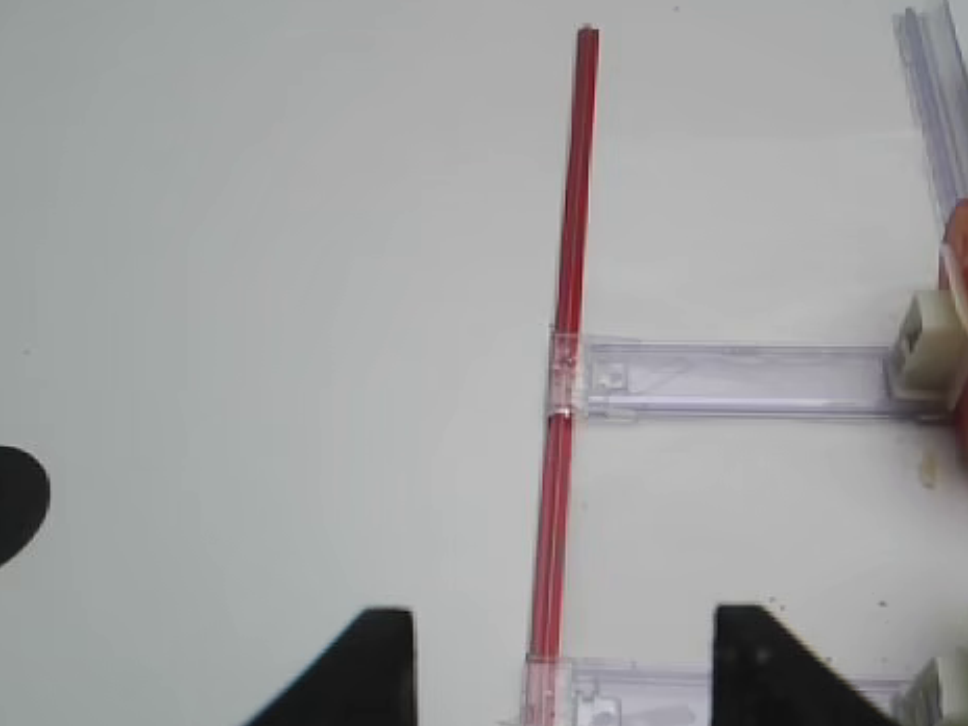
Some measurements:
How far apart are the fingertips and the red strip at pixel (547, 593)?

approx. 9.4 inches

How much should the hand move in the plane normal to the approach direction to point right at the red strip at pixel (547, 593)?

0.1 inches left / 4.4 inches down

